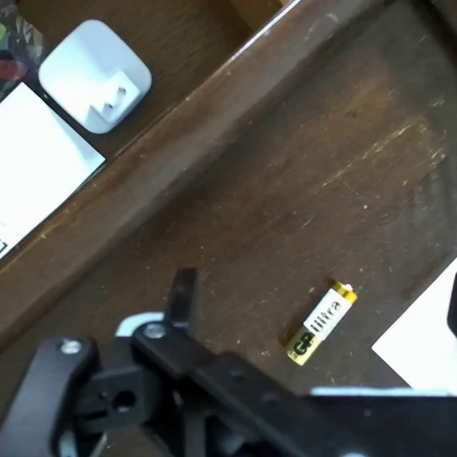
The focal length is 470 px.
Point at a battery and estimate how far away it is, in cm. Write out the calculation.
Pixel: (334, 305)
Edge pixels: (291, 359), (349, 285)
Size in pixels = √((349 - 291)² + (359 - 285)²) = 94 px
True size ≈ 5.3 cm
Distance = focal length · true size / size in pixels = 470 · 5.3 / 94 = 26.5 cm
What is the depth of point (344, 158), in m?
0.25
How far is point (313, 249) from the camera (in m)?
0.26
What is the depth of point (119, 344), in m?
0.12
